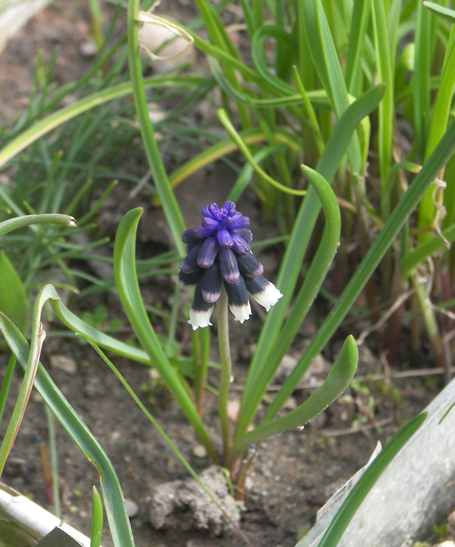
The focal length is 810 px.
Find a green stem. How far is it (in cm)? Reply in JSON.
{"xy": [224, 368], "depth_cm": 19.8}
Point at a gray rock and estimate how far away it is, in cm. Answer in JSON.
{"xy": [193, 503], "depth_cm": 21.5}
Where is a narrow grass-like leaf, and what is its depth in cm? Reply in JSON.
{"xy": [298, 255], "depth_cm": 20.9}
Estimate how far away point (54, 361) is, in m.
0.260
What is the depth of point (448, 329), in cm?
26.1
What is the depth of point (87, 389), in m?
0.255
